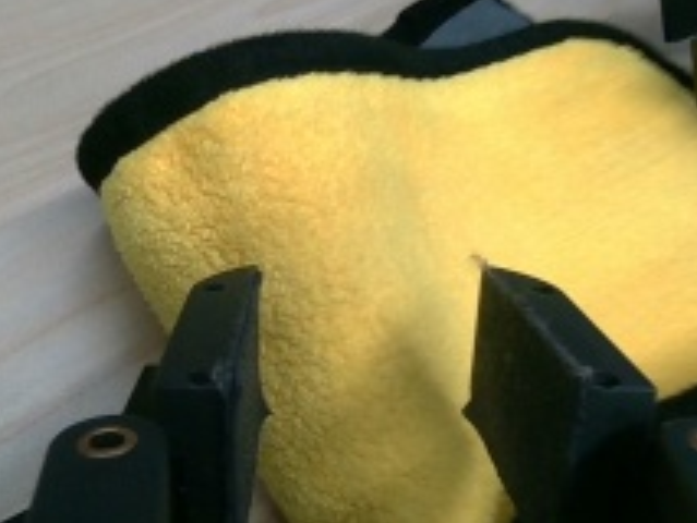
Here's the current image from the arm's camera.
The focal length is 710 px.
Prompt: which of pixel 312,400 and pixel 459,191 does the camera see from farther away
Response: The more distant is pixel 459,191.

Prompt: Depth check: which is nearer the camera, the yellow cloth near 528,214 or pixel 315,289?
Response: That would be pixel 315,289.

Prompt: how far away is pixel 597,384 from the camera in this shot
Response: It's about 7.2 cm away.

